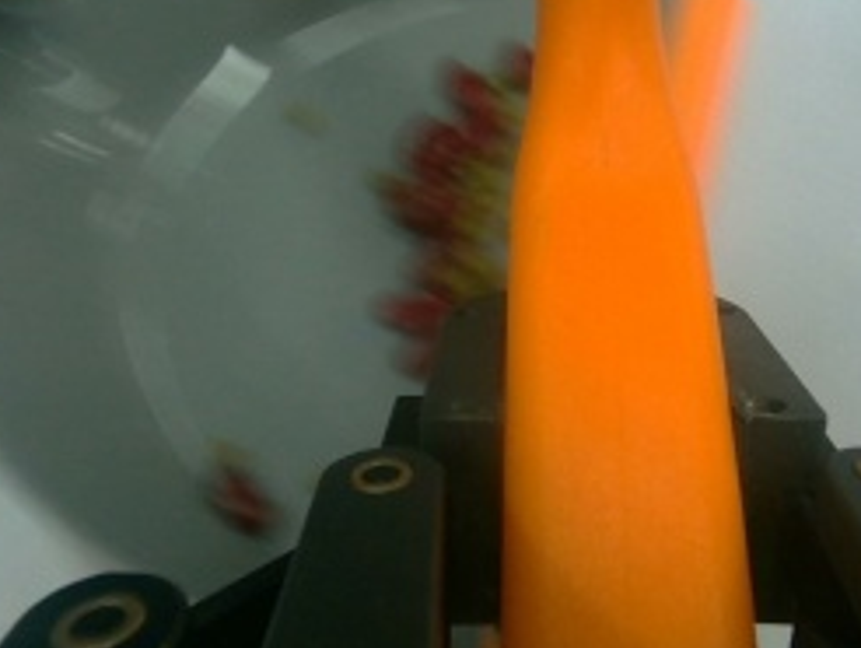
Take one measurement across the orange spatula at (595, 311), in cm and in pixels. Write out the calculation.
True span: about 2.2 cm
Edge pixels: (509, 311), (712, 311)
Span in pixels = 712 - 509 = 203 px
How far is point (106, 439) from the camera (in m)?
0.156
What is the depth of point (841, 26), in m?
0.191
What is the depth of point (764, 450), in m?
0.077
